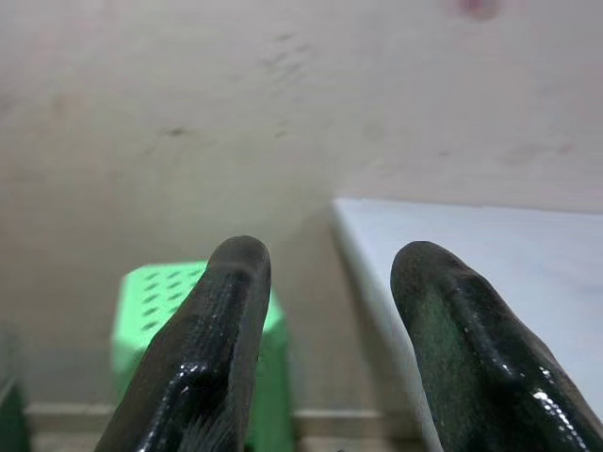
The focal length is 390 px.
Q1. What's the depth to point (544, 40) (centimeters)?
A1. It's about 83.2 cm away.

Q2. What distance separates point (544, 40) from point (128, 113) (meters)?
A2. Just about 0.911 m.

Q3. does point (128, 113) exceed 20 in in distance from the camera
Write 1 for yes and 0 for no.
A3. 1

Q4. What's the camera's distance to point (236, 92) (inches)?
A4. Depth: 31.3 in.

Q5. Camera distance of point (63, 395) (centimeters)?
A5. Its depth is about 99.0 cm.

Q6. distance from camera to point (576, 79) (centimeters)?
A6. The depth is 85.6 cm.

